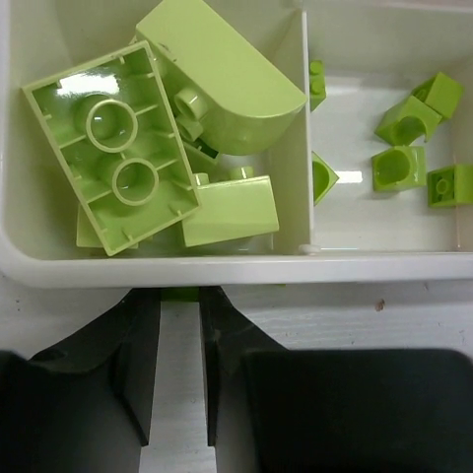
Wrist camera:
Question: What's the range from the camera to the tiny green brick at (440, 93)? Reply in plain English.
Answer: About 15.6 cm.

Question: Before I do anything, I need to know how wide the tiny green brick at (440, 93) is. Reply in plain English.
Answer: About 1.6 cm, judging by the image.

